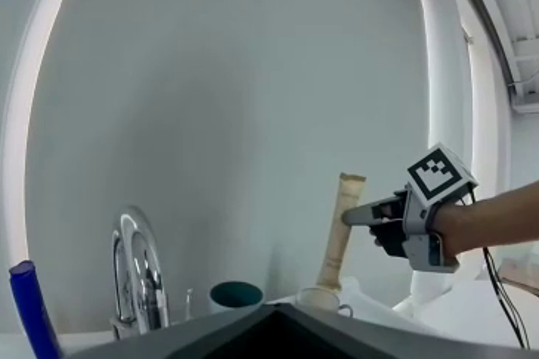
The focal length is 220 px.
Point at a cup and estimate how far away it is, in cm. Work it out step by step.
Location: (231, 294)
Edge pixels: (210, 300), (259, 289)
Apparent size = √((259 - 210)² + (300 - 289)²) = 50 px
True size ≈ 7.2 cm
Distance = focal length × true size / apparent size = 220 × 7.2 / 50 = 31.7 cm
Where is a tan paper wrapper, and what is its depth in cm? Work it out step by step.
Location: (352, 185)
Edge pixels: (327, 289), (353, 175)
Apparent size = √((353 - 327)² + (289 - 175)²) = 117 px
True size ≈ 20.8 cm
Distance = focal length × true size / apparent size = 220 × 20.8 / 117 = 39.1 cm
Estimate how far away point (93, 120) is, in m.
0.336
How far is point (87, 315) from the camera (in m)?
0.355
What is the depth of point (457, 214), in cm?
23.7
